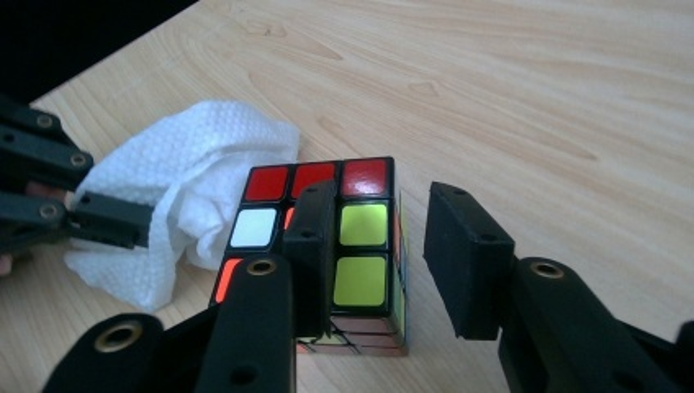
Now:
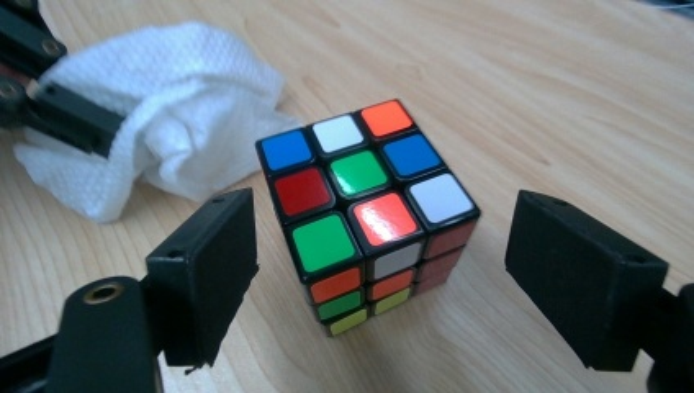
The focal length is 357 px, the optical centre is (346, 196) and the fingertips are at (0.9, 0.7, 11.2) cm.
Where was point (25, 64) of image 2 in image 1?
[59, 180]
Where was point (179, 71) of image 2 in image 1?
[197, 151]
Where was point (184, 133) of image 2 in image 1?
[212, 209]
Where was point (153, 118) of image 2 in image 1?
[176, 201]
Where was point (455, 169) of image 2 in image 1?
[495, 185]
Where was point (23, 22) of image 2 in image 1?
[50, 142]
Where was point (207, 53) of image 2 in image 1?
[220, 126]
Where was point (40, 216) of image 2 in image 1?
[99, 316]
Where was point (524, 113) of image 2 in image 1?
[555, 108]
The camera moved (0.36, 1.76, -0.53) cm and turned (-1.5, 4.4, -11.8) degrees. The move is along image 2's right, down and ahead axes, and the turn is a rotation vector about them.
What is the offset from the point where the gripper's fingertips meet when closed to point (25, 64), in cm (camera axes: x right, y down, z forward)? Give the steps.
Same point in image 1: (59, 180)
Lens distortion: small
Corrected for the turn = (59, 180) rotated by (1.5, -4.4, 11.8) degrees = (21, 104)
Shift in y = 104 - 64 = 40 px
Pixels from centre = 104 - 196 = -92 px
Depth = (focal length * move down - pixels from centre * move ahead) / shift = (357 * 1.76 - (-92) * (-0.53)) / 40 = (628.32 - 48.76) / 40 = 579.56 / 40 = 14.5 cm
Right of the camera ≈ -13.2 cm
Down from the camera ≈ -5.4 cm
Offset = (right, down, depth) - fingertips = (-13.2, -5.4, 14.5) - (0.9, 0.7, 11.2) = (-14.1, -6.1, 3.3) cm
Would closing now pinch that exact spot? no
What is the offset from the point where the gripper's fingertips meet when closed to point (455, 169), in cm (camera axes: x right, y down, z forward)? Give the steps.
Same point in image 1: (495, 185)
Lens distortion: small
Corrected for the turn = (495, 185) rotated by (1.5, -4.4, 11.8) degrees = (464, 203)
Shift in y = 203 - 169 = 34 px
Pixels from centre = 203 - 196 = 7 px
Depth = (focal length * move down - pixels from centre * move ahead) / shift = (357 * 1.76 - 7 * (-0.53)) / 34 = (628.32 - (-3.71)) / 34 = 632.03 / 34 = 18.6 cm
Right of the camera = (x - centre x) * depth / focal length = (455 - 346) * 18.6 / 357 = 5.7 cm
Down from the camera = (y - centre y) * depth / focal length = (169 - 196) * 18.6 / 357 = -1.4 cm
Offset = (right, down, depth) - fingertips = (5.7, -1.4, 18.6) - (0.9, 0.7, 11.2) = (4.8, -2.1, 7.4) cm
Would closing now pinch that exact spot? no
